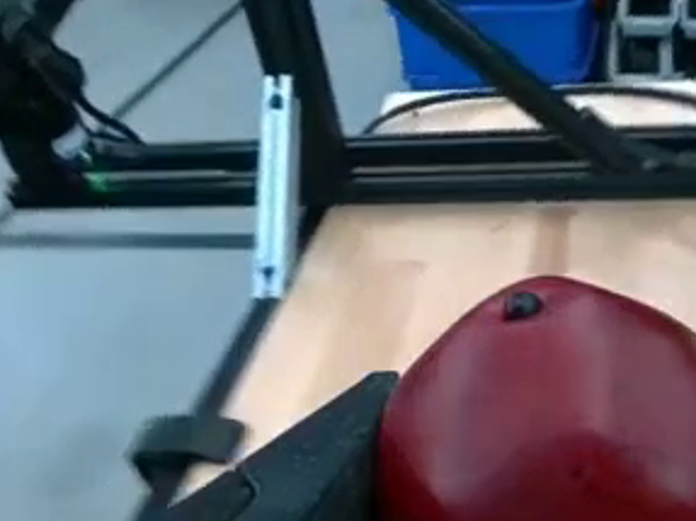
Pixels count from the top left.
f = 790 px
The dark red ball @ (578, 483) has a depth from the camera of 2.8 inches.
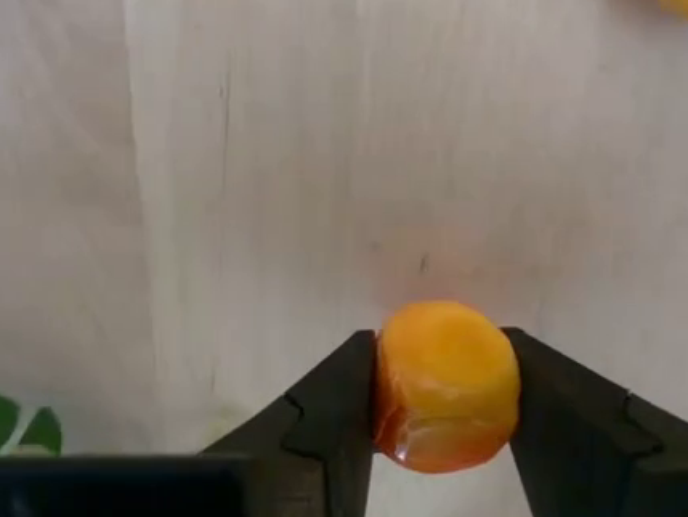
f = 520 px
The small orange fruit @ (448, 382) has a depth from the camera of 3.2 inches.
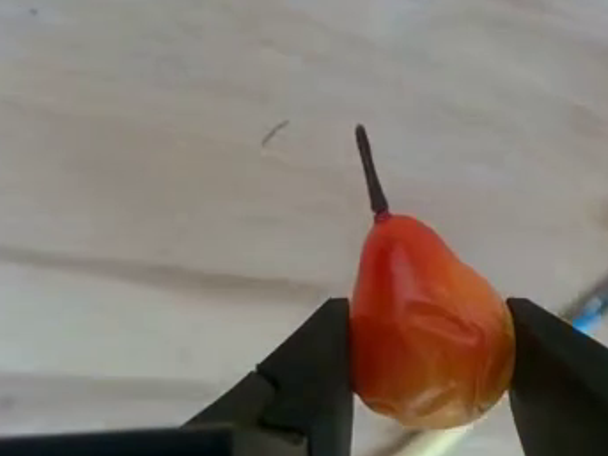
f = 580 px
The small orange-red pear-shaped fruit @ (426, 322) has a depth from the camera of 3.5 inches.
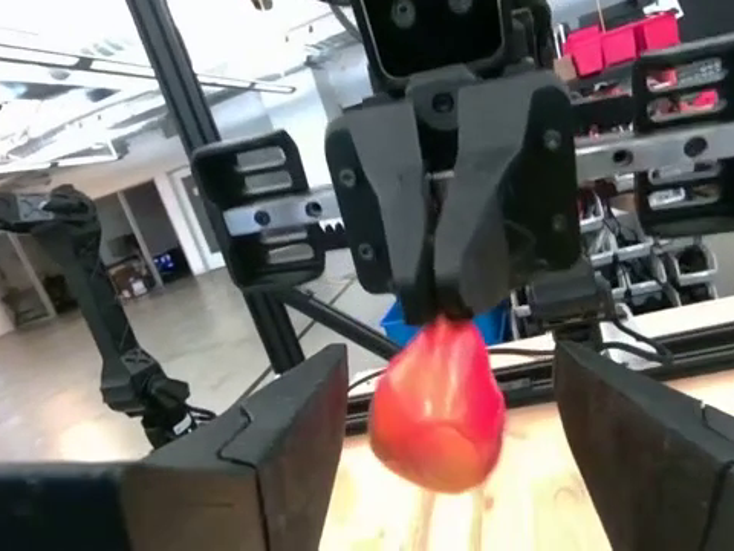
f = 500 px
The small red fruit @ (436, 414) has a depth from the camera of 3.2 inches.
